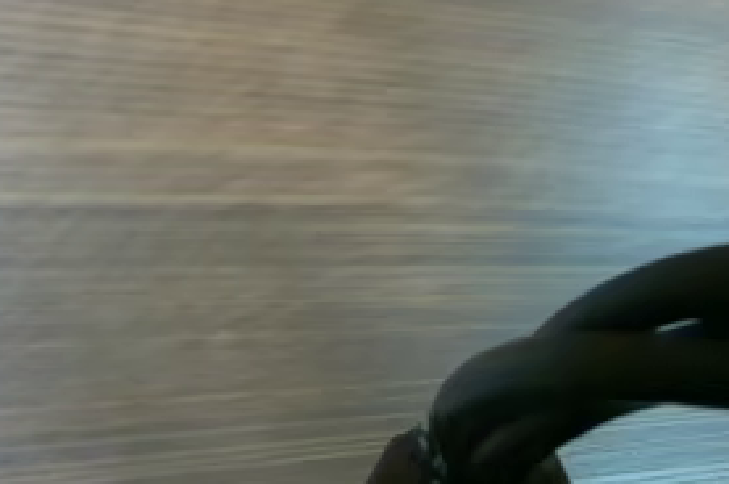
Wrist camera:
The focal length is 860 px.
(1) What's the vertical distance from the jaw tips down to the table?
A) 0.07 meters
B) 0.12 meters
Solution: B)
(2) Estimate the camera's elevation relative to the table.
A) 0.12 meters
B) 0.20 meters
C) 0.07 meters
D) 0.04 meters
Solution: B)
